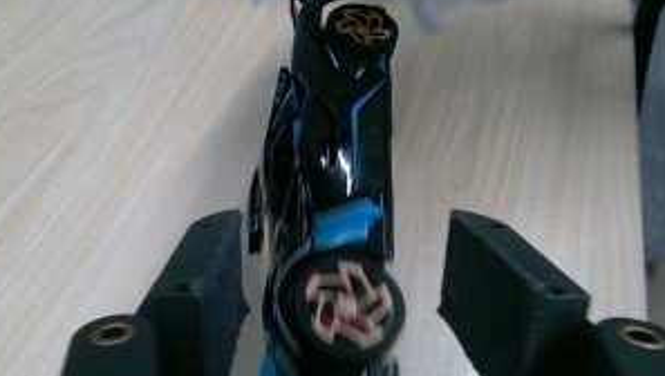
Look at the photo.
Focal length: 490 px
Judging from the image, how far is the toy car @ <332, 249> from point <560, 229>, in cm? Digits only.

13.1

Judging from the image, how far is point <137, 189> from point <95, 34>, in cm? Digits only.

10.2

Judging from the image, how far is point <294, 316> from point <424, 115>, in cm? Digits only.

15.6

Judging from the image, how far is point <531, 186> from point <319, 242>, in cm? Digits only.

13.7

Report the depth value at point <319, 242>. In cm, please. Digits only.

9.0

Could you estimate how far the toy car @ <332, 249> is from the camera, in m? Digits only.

0.089

